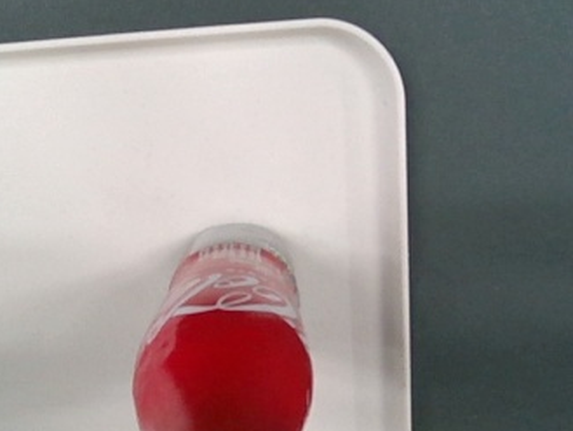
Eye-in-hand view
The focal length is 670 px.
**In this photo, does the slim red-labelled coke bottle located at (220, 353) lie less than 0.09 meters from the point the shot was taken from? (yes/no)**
No.

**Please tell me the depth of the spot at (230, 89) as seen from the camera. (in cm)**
Roughly 28.4 centimeters.

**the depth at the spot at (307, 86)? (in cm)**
28.6 centimeters from the camera.

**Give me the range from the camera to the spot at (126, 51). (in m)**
That's 0.279 meters.

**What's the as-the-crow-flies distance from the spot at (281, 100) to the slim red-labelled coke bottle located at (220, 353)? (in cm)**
14.7 centimeters

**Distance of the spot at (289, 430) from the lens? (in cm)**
Close to 15.7 centimeters.

